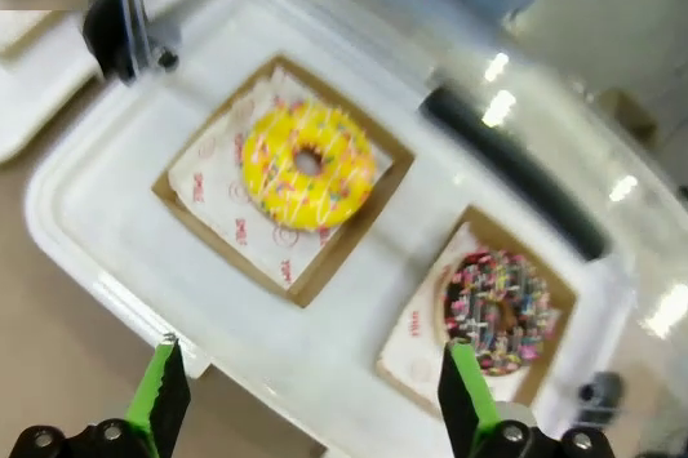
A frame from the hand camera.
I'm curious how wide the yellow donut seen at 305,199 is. I'd put it at 9.2 cm.
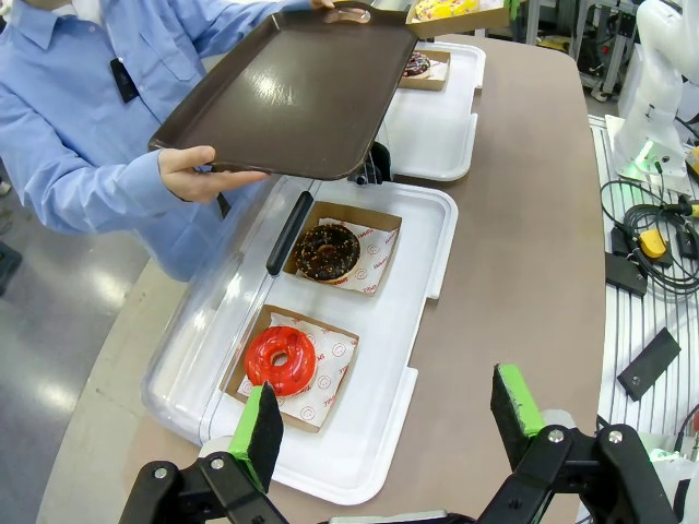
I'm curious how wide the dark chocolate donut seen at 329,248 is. I'd put it at 9.2 cm.
